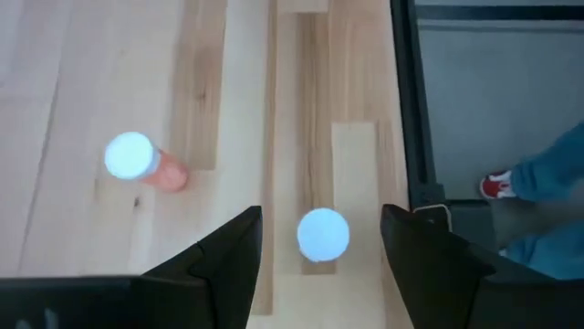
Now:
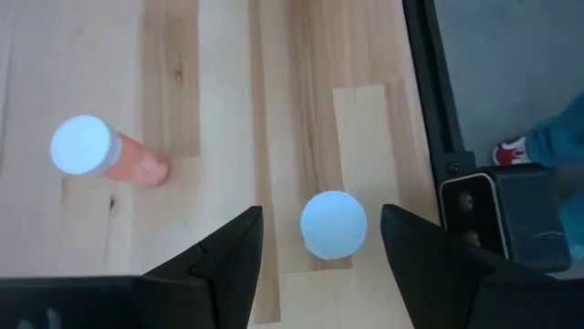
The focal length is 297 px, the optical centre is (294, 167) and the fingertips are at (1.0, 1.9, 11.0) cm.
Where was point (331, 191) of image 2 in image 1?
[324, 208]
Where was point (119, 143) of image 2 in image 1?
[158, 156]
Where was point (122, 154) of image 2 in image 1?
[159, 166]
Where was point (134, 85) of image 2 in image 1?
[164, 104]
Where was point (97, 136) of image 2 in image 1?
[142, 150]
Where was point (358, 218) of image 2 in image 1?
[343, 232]
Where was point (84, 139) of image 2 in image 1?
[132, 152]
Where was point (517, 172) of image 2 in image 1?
[467, 206]
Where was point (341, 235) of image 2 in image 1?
[329, 243]
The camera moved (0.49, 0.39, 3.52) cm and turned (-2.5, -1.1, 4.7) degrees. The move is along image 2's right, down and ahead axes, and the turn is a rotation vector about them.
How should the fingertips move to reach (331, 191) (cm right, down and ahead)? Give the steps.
Same point in image 1: (324, 208)
Lens distortion: small
With the camera's turn undone = (324, 208) rotated by (2.5, 1.1, -4.7) degrees = (332, 192)
Shift in x = 332 - 331 = 1 px, too small to triangulate
Depth by eye ≈ 11.9 cm
Right of the camera = (x - centre x) × depth / focal length = (331 - 294) × 11.9 / 297 = 1.5 cm
Down from the camera = (y - centre y) × depth / focal length = (191 - 167) × 11.9 / 297 = 1.0 cm
From the fingertips = (right, down, depth) - fingertips = (1.5, 1.0, 11.9) - (1.0, 1.9, 11.0) = (0.5, -0.9, 0.9) cm
Between the fingers? maybe
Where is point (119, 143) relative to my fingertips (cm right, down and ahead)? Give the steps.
Same point in image 1: (158, 156)
Lens distortion: small
With the camera's turn undone = (158, 156) rotated by (2.5, 1.1, -4.7) degrees = (164, 154)
Shift in x = 164 - 119 = 45 px
Pixels from centre = 164 - 294 = -130 px
Depth = (focal length × move right - pixels from centre × move ahead) / shift = (297 × 0.49 - (-130) × 3.52) / 45 = (145.53 - (-457.6)) / 45 = 603.13 / 45 = 13.4 cm
Right of the camera = (x - centre x) × depth / focal length = (119 - 294) × 13.4 / 297 = -7.9 cm
Down from the camera = (y - centre y) × depth / focal length = (143 - 167) × 13.4 / 297 = -1.1 cm
From the fingertips = (right, down, depth) - fingertips = (-7.9, -1.1, 13.4) - (1.0, 1.9, 11.0) = (-8.9, -3.0, 2.4) cm
Between the fingers? no
